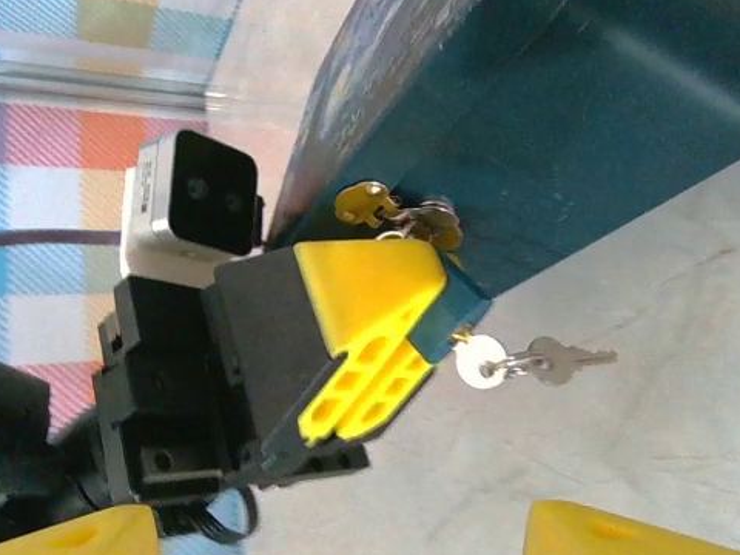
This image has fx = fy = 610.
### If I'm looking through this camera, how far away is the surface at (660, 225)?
Around 21.5 centimetres

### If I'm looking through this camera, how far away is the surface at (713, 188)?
Around 20.0 centimetres

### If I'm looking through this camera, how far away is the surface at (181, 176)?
Around 20.8 centimetres

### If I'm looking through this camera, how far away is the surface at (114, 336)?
Around 17.9 centimetres

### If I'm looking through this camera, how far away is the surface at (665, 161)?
Around 14.7 centimetres

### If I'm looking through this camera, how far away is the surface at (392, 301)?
Around 16.2 centimetres

